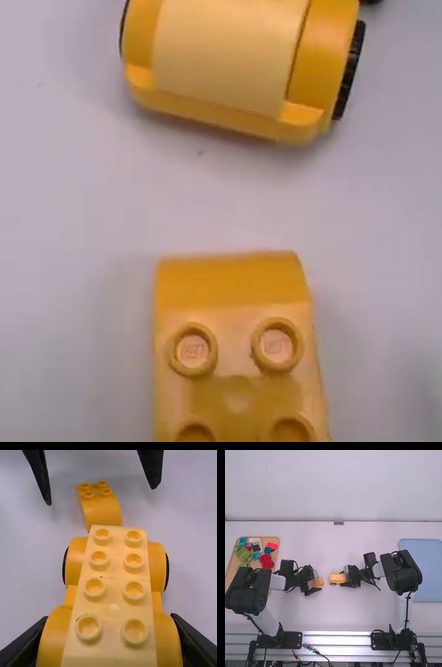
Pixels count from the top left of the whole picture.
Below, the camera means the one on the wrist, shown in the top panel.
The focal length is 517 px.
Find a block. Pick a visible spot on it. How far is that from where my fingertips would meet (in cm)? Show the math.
Where the fingertips would meet: pixel (202, 335), depth ≈ 9.5 cm
Block: pixel (235, 396), depth ≈ 9.4 cm
Forward = object depth − fingertip depth = 9.4 − 9.5 = -0.1 cm
Right of the fingertips ≈ 0.6 cm
Down from the fingertips ≈ 1.1 cm
Straight-line distance = √(forward² + right² + down²) = √((-0.1)² + 0.6² + 1.1²) = 1.3 cm
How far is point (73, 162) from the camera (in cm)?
14.1
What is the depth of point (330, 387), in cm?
11.3
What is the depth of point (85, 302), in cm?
12.3
